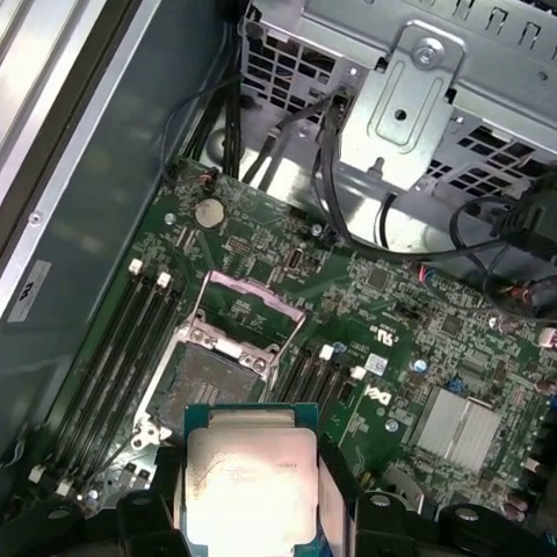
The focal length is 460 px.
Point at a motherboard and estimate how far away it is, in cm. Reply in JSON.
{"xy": [238, 301], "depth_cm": 31.3}
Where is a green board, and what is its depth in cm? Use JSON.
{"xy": [367, 308], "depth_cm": 31.2}
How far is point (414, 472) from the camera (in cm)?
30.3
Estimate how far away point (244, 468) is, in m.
0.146
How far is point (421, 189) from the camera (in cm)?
33.2
